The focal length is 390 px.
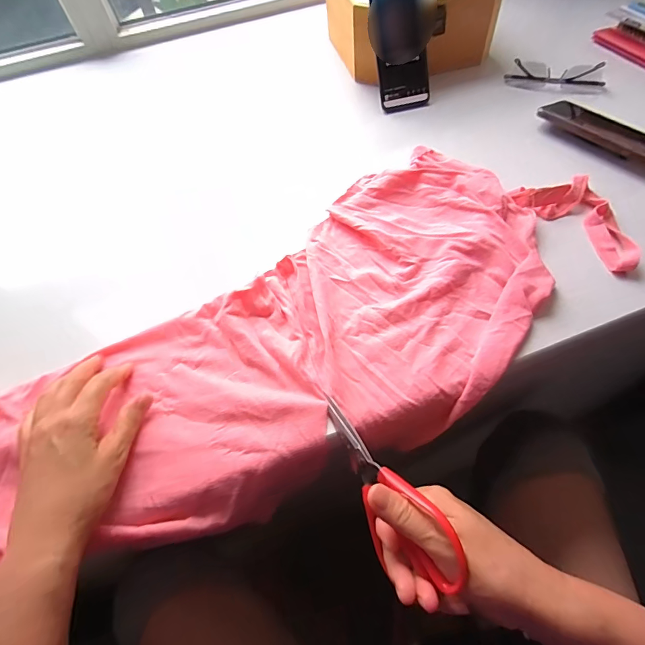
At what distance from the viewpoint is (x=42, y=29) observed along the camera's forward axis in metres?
1.30

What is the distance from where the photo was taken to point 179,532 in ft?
1.04

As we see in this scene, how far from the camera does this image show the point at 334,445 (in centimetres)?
33.5

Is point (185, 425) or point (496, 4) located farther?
point (496, 4)

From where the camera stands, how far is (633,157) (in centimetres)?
46.5

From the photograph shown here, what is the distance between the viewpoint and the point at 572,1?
2.842ft

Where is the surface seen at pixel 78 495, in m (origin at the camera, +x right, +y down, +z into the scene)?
(-0.168, 0.119, 0.277)

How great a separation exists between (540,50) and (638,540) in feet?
4.48

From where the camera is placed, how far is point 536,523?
0.51 meters

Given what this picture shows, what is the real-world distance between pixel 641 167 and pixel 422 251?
0.30m

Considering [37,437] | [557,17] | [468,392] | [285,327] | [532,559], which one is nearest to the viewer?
[532,559]

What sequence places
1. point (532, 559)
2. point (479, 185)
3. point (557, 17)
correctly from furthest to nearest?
point (557, 17), point (479, 185), point (532, 559)

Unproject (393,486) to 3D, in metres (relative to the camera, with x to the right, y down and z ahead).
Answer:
(0.051, 0.117, 0.284)

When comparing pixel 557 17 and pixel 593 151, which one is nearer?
pixel 593 151

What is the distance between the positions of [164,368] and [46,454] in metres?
0.11

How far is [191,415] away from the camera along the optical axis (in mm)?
352

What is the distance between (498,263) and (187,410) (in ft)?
1.08

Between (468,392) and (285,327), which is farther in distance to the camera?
(285,327)

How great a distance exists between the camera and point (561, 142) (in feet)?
1.73

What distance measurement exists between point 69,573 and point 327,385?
217 mm

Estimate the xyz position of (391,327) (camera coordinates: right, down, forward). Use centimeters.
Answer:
(6.8, 0.5, 38.0)

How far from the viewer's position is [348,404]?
343 millimetres

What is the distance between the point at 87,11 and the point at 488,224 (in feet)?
2.83
